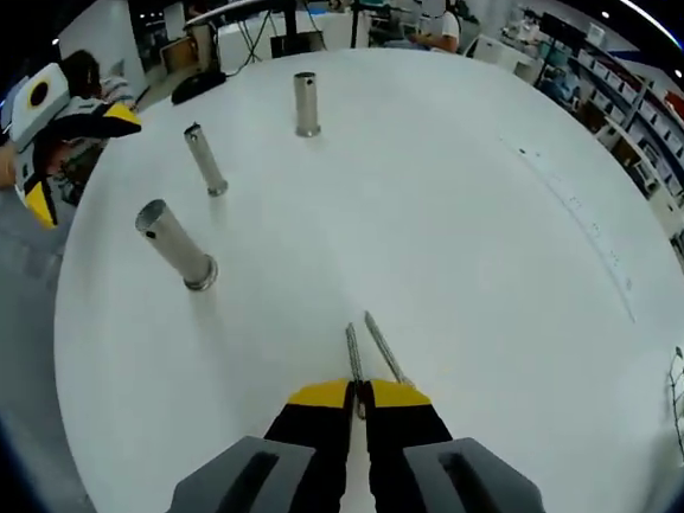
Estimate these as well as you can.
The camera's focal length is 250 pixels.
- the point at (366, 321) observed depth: 0.14 meters.
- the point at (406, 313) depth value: 0.14 meters.
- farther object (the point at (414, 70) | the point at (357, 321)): The point at (414, 70).
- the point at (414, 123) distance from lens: 0.25 meters.
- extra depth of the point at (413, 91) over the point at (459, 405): 0.19 meters.
